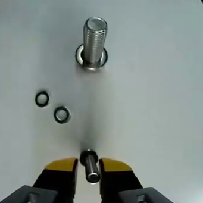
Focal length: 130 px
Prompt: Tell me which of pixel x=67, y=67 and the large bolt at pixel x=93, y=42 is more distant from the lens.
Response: Farther: pixel x=67, y=67

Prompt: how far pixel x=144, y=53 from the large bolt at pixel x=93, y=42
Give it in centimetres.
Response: ~9.8cm

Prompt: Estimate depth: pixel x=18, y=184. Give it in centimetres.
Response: About 10.8cm.

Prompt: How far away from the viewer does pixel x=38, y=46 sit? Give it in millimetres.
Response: Its depth is about 146mm.

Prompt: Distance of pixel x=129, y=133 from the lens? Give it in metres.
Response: About 0.140m.

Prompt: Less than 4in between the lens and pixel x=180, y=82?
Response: no

